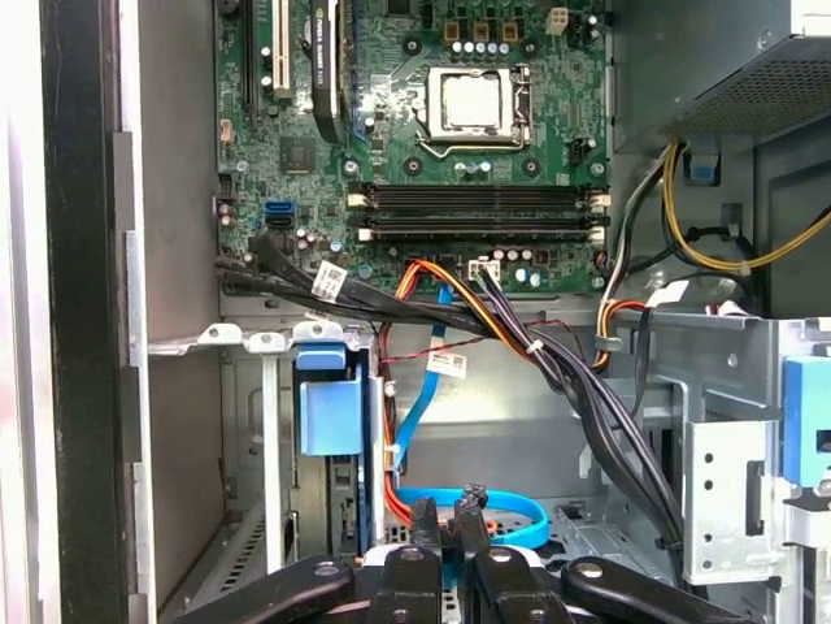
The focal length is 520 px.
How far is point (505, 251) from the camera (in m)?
0.322
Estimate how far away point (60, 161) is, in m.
0.158
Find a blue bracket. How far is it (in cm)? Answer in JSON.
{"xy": [806, 454], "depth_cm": 18.1}
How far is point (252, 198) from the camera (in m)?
0.315
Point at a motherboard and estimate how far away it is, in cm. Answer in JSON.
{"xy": [394, 133], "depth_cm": 32.0}
